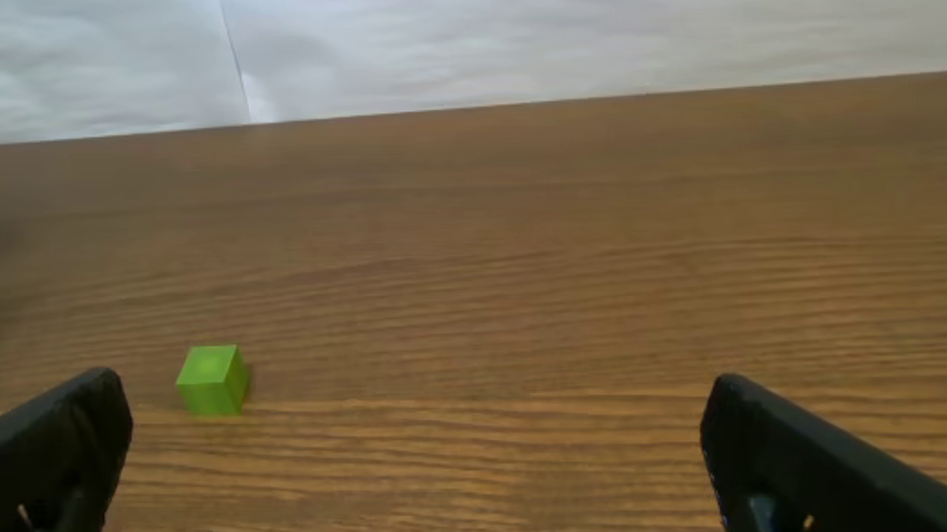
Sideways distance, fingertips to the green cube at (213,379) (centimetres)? About 11.4 cm left.
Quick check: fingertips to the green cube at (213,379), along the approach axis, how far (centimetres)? Around 13.4 cm to go.
